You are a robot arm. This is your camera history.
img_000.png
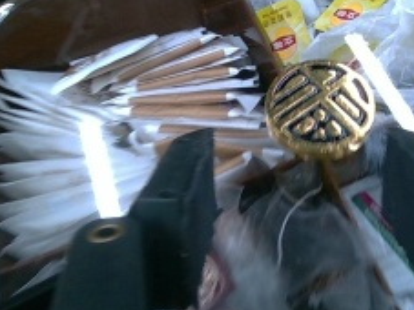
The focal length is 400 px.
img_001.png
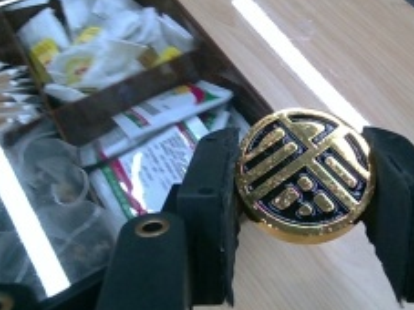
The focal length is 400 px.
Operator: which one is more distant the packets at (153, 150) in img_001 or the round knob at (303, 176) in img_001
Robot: packets
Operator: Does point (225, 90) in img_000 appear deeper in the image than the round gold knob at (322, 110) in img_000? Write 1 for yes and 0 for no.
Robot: 1
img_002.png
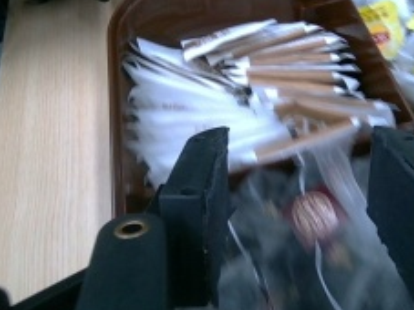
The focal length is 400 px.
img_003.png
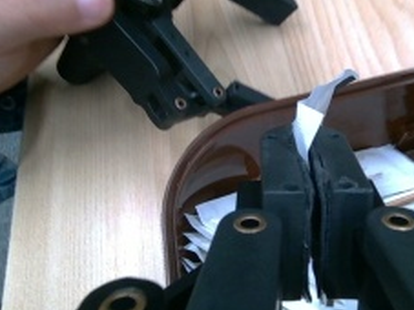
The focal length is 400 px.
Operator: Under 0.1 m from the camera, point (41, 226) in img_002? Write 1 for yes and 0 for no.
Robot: 0
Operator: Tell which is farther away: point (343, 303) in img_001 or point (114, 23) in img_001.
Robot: point (114, 23) in img_001
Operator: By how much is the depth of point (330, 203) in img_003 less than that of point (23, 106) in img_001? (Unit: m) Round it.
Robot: 0.22
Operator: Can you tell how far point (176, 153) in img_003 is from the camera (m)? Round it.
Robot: 0.23
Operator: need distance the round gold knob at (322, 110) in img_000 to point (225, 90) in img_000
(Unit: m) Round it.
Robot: 0.06
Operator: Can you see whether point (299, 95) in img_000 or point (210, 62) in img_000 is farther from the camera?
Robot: point (210, 62) in img_000
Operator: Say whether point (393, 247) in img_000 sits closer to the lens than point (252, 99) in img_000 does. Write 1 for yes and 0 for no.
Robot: 1
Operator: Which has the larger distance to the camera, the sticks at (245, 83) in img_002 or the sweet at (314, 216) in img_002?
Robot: sticks
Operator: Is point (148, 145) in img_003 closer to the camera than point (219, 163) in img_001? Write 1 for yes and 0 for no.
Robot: 0
